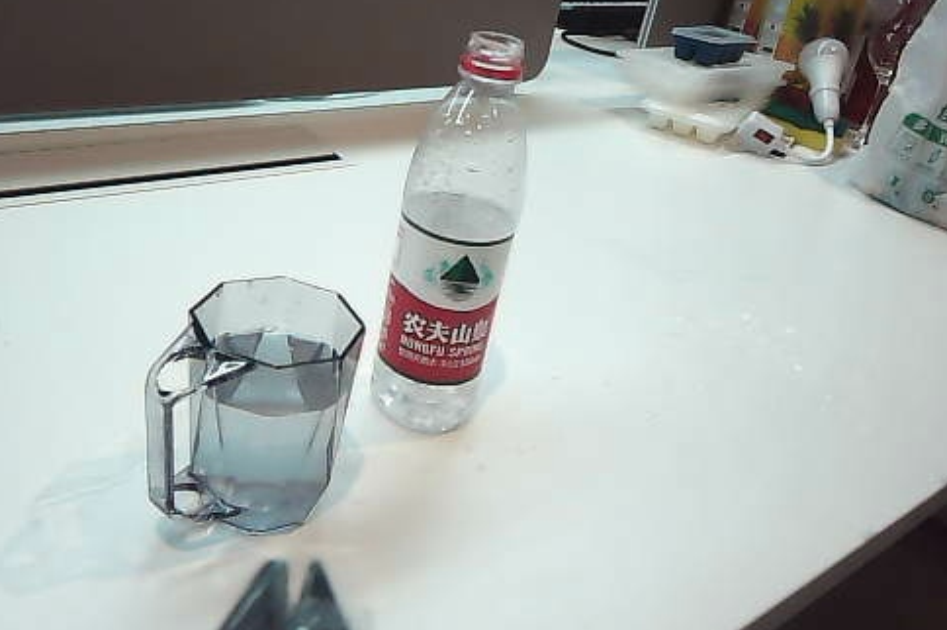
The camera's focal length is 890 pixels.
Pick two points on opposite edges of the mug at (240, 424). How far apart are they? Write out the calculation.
Physical span ≈ 12.7 cm
Endpoints: (218, 528), (273, 276)
Apparent span = √((273 − 218)² + (528 − 276)²) = 258 px
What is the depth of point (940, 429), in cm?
60.8
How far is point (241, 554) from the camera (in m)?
0.423
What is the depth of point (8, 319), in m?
0.570
